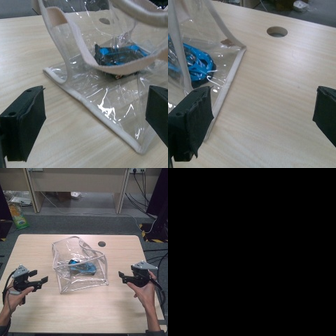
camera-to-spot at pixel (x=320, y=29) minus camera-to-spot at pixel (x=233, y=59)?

3.1 inches more distance.

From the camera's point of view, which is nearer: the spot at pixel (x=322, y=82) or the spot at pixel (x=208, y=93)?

It looks like the spot at pixel (x=208, y=93) is nearer.

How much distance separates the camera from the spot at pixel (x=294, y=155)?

Looks like 7.3 inches.

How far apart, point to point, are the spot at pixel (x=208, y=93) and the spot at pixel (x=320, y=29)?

About 14.6 inches, straight-line.

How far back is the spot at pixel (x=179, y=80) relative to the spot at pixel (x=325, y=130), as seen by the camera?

Just about 6.8 inches.

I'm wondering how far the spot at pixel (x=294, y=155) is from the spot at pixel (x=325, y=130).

I'd say 4.6 inches.

